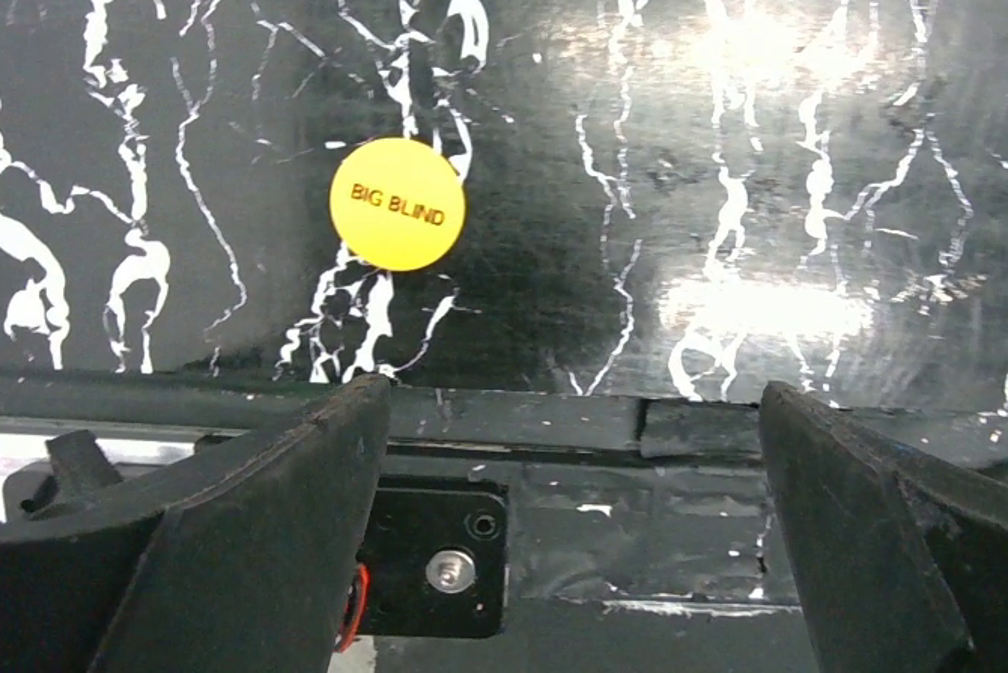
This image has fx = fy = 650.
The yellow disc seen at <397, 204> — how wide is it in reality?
5.0 cm
